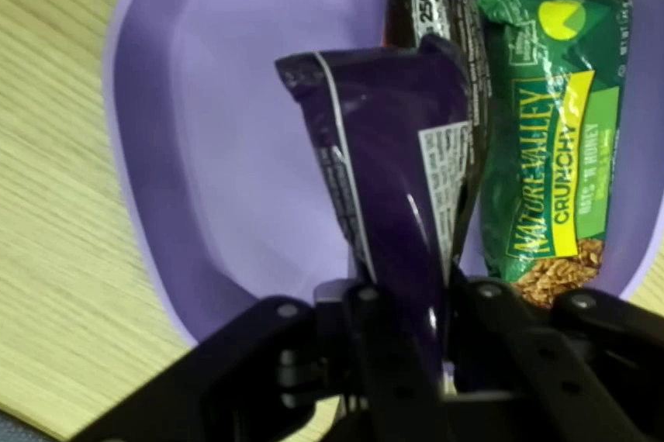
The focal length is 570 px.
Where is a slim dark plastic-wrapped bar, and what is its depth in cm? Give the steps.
Position in the image: (381, 97)
Edge pixels: (335, 207), (467, 153)
Apparent size = sqrt((467 - 335)^2 + (207 - 153)^2) = 143 px
Physical size ≈ 3.3 cm
Depth = focal length * physical size / apparent size = 570 * 3.3 / 143 = 13.2 cm
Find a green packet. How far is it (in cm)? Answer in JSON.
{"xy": [553, 0], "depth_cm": 17.5}
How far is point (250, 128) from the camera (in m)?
0.210
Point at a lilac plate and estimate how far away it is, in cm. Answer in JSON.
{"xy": [236, 0], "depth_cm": 19.1}
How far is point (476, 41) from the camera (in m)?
0.171
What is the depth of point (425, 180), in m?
0.128
